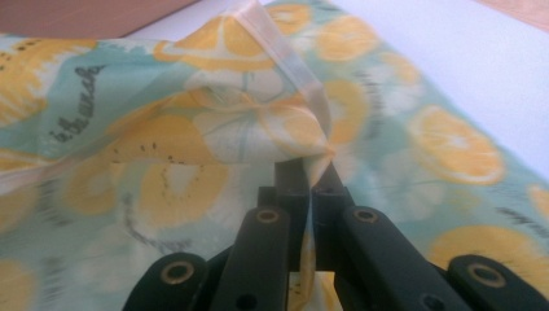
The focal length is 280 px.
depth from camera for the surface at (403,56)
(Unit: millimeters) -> 217 mm or so.
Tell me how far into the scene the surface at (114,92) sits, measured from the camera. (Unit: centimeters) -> Somewhere near 12.2 cm.
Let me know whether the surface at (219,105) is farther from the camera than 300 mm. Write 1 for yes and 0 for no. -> 0
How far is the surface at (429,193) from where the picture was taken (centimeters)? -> It's about 15.1 cm away.
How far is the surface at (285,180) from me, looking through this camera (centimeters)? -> Approximately 8.8 cm.
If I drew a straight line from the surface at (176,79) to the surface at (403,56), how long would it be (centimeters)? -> About 17.6 cm, straight-line.
